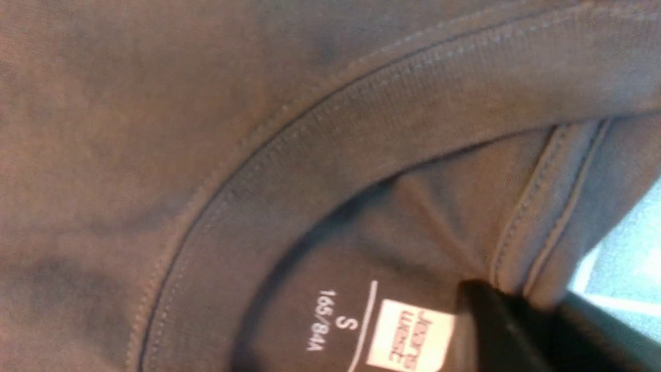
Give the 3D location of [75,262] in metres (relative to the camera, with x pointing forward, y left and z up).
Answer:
(0.120, 0.068, -0.017)

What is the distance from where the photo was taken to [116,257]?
0.389 feet

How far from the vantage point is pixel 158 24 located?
10.6 cm

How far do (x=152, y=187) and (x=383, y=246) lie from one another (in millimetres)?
57

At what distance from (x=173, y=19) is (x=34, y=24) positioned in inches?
1.31

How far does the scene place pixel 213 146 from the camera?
0.362ft

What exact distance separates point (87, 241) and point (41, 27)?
5.2cm

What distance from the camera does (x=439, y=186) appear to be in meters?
0.109

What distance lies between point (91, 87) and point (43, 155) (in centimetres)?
2.1

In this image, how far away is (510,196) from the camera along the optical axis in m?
0.105

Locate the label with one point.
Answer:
[411,336]

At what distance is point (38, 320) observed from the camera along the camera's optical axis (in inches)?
4.77

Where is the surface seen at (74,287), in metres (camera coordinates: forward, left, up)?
(0.120, 0.068, -0.024)

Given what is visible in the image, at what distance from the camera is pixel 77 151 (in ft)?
0.370

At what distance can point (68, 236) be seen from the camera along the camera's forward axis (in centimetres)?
11.8
